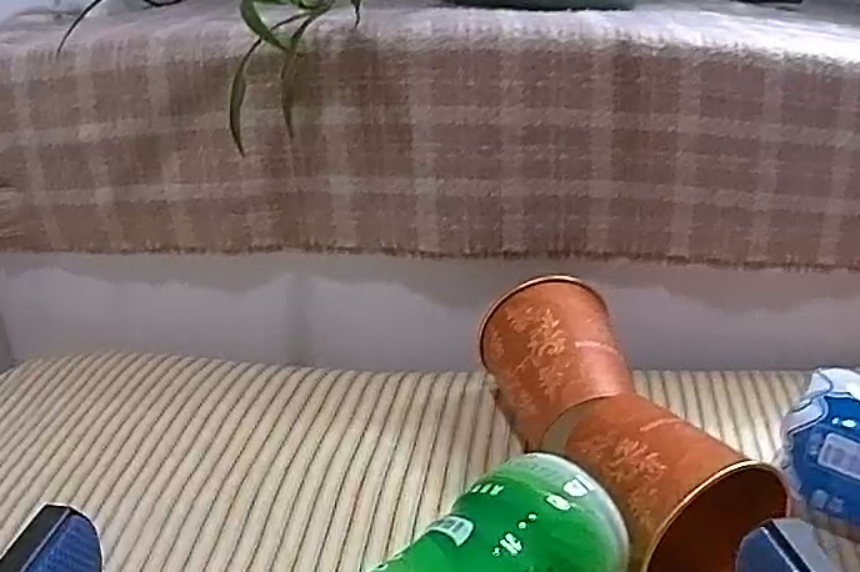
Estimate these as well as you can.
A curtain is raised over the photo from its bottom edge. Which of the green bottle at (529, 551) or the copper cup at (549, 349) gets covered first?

The green bottle.

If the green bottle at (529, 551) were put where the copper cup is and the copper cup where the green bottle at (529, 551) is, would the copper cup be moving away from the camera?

No.

